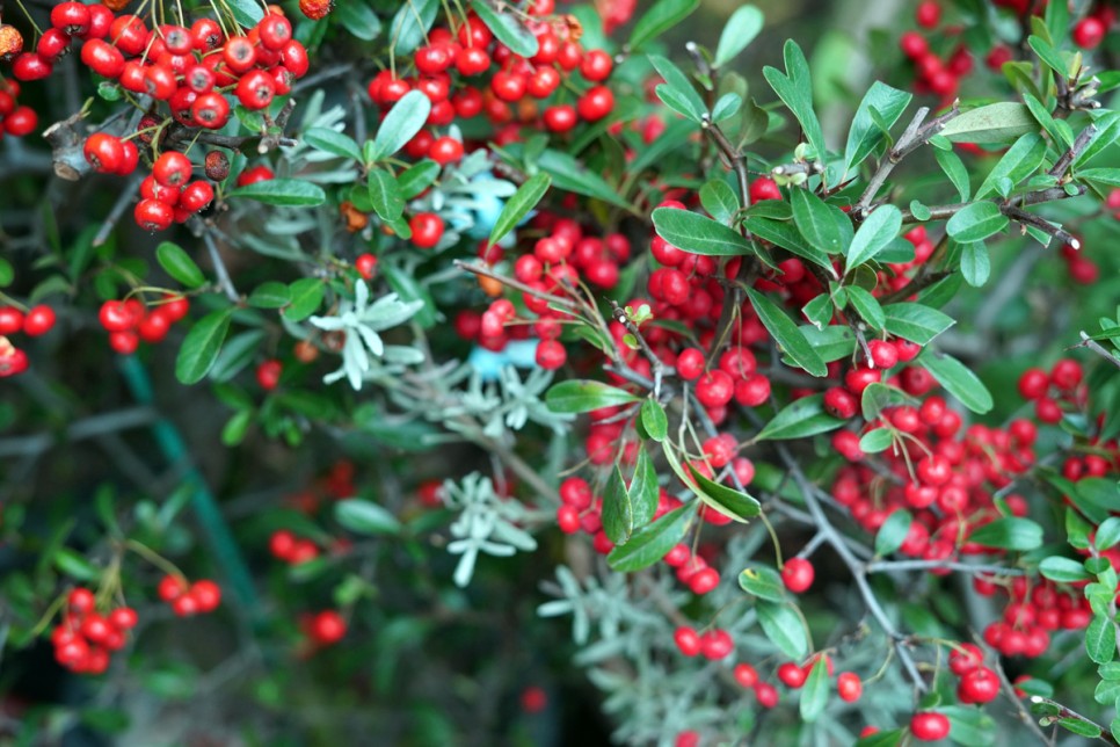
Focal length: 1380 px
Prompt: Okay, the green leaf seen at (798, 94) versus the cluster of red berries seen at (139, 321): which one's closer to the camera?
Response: the green leaf

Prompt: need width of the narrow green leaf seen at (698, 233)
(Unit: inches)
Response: 0.3 inches

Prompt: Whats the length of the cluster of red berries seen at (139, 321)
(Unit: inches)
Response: 0.9 inches

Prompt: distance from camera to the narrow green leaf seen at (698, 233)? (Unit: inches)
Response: 12.3 inches

